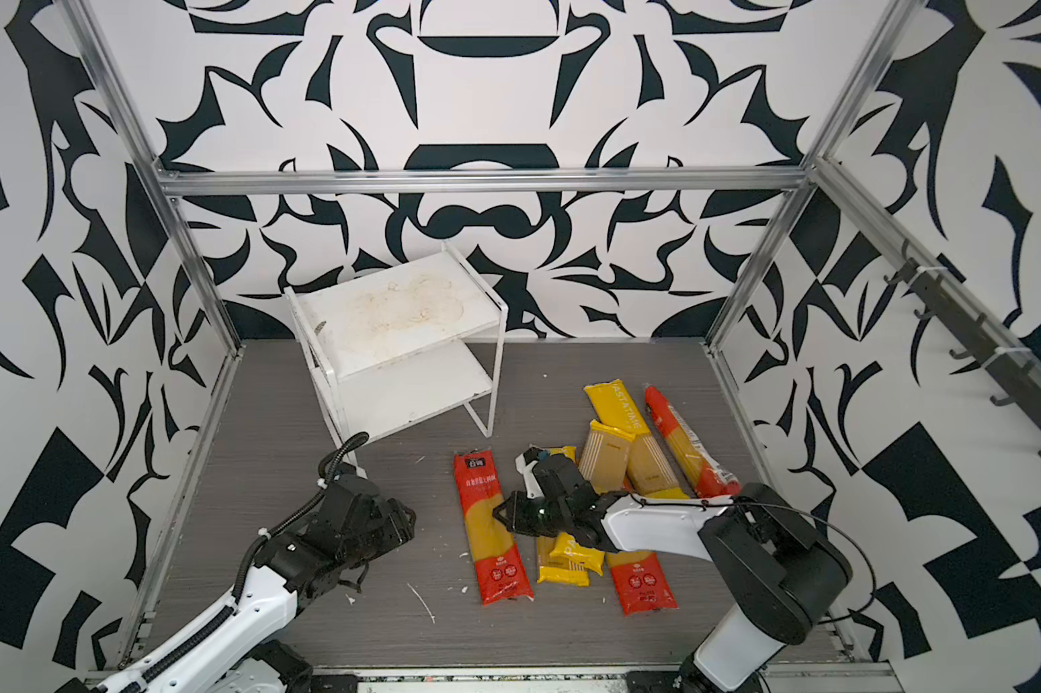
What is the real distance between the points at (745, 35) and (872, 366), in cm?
56.0
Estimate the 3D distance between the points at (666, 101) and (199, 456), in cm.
113.6
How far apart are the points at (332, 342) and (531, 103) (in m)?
0.534
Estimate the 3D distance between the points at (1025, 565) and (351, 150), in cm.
112.5
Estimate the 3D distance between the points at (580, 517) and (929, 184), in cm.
69.2
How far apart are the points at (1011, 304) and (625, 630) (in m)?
0.666
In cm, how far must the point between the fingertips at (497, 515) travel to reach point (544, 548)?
10.3
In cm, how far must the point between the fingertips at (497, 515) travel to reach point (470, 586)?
13.6
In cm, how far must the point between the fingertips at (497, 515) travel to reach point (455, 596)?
16.0
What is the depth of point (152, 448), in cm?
96.8
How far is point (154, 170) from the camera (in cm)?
92.7
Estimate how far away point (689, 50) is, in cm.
81.2
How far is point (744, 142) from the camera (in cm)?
92.4
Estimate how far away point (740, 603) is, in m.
0.502
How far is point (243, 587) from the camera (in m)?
0.536
